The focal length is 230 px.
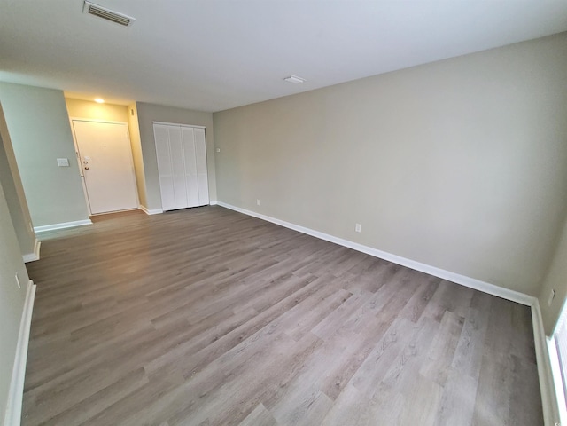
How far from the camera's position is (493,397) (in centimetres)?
143

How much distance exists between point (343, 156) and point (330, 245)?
1.42 metres

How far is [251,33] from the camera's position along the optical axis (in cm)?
194

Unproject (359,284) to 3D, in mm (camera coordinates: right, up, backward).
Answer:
(874, -823, -2637)

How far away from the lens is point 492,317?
6.95 feet

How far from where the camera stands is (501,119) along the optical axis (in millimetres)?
2199

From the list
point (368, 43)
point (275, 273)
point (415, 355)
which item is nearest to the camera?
point (415, 355)

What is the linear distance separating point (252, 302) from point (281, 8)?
2.45 meters

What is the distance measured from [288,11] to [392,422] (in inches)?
107

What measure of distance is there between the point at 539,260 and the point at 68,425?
3.80 m

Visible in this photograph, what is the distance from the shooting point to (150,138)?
5070 mm

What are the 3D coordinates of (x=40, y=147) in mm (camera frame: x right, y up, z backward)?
(-4138, 1108, -3889)

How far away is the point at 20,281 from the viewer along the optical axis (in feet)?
6.76

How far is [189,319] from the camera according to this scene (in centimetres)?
204

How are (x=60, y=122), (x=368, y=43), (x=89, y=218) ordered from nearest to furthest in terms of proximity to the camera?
(x=368, y=43)
(x=60, y=122)
(x=89, y=218)

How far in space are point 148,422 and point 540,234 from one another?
3.43m

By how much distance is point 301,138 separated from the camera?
13.1 feet

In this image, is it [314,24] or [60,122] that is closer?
[314,24]

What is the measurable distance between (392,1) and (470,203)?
81.5 inches

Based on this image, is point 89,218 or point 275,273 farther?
point 89,218

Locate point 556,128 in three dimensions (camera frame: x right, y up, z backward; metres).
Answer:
(2.36, 0.73, -1.97)

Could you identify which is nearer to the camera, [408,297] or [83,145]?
[408,297]

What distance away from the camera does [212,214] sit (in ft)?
18.1
